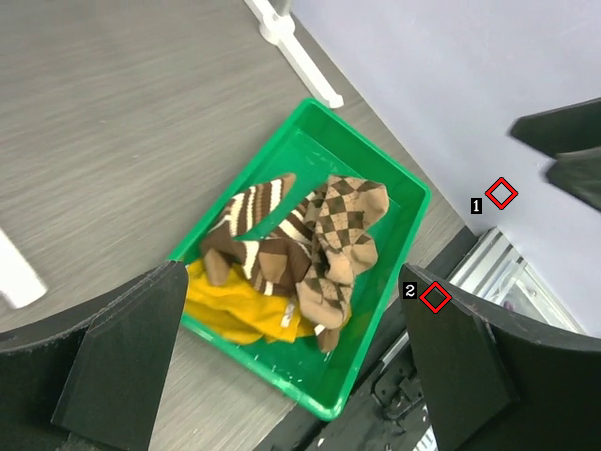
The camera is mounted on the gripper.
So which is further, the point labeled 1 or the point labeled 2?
the point labeled 1
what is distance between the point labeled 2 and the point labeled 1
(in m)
approx. 0.632 m
